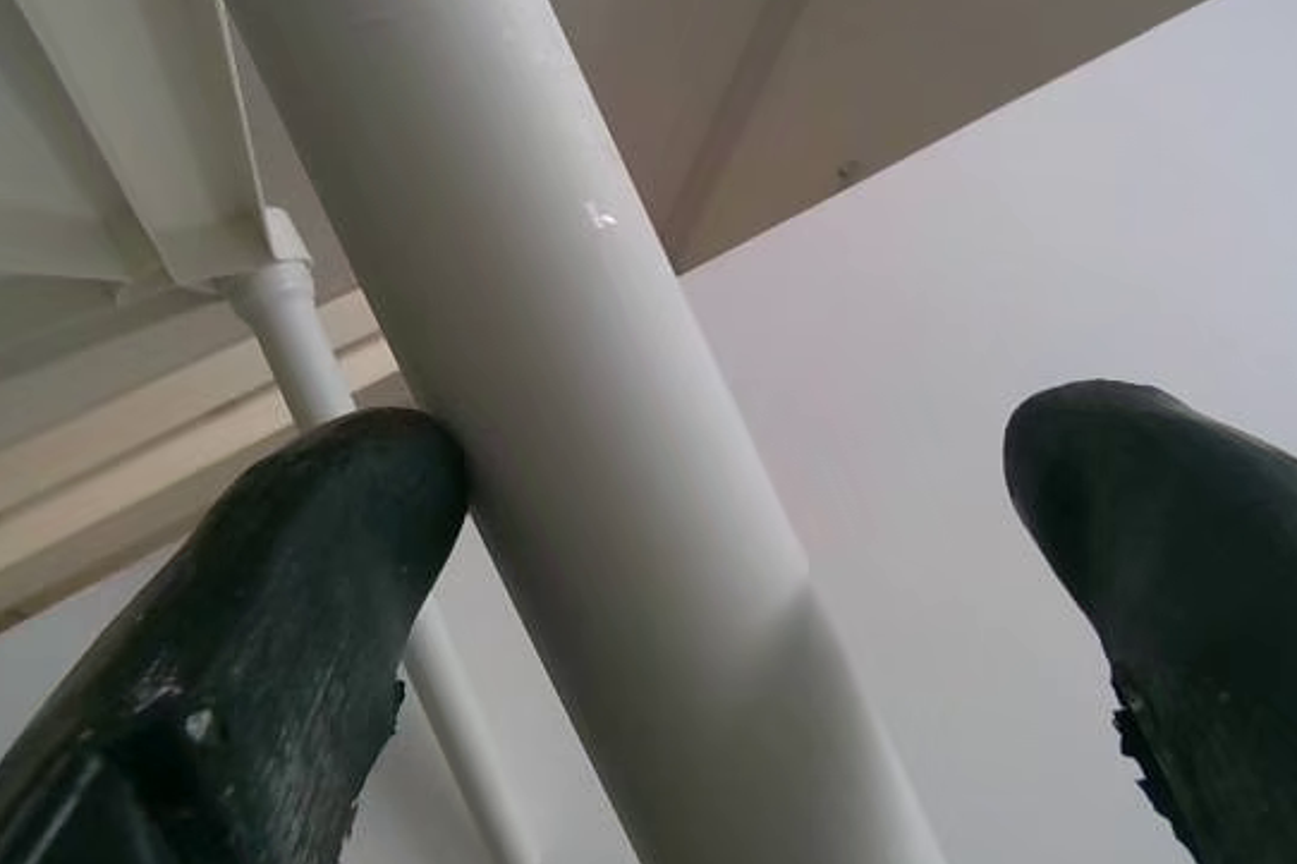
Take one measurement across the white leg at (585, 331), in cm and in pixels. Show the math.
Real span ≈ 2.7 cm
Edges: (428, 404), (678, 289)
Span in the image = √((678 − 428)² + (404 − 289)²) = 275 px
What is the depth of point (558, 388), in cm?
8.9
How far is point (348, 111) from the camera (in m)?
0.09
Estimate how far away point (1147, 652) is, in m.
0.07
